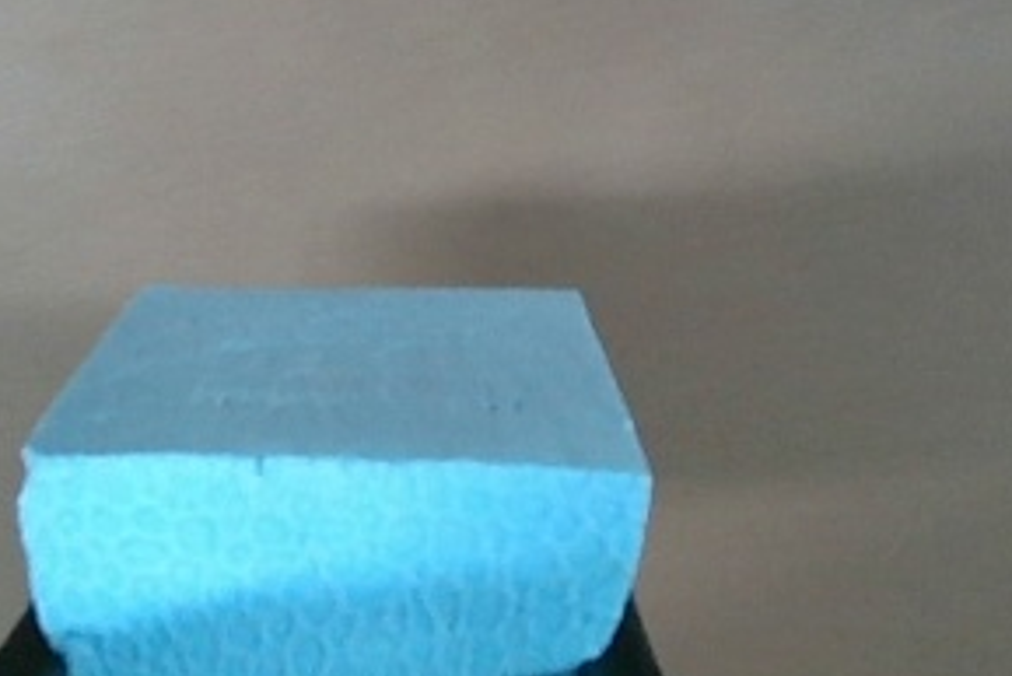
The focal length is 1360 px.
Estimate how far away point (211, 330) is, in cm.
16.0
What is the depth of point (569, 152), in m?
0.259
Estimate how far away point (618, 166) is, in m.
0.260
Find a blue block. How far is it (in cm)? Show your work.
Location: (334, 523)
Edge pixels: (47, 633), (611, 633)
Apparent size = 611 - 47 = 564 px
Real size ≈ 5.5 cm
Depth = focal length × real size / apparent size = 1360 × 5.5 / 564 = 13.3 cm
